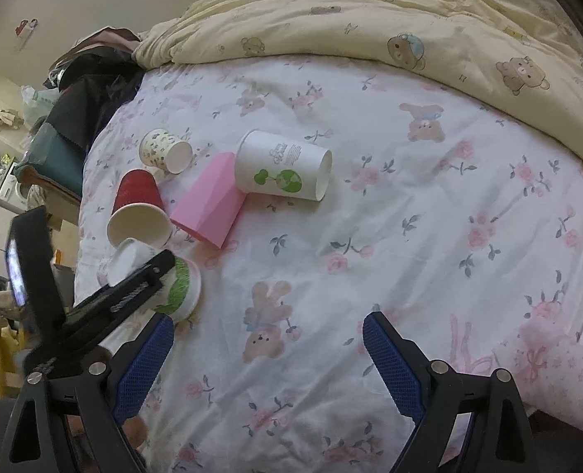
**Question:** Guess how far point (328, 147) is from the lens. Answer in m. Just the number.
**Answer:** 0.273

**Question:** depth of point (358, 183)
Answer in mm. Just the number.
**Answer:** 242

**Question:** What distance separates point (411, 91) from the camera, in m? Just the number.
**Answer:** 0.248

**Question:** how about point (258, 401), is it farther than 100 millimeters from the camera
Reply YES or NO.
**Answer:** YES.

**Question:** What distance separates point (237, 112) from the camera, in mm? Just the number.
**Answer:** 372

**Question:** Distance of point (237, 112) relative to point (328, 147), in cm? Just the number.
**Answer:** 18.9

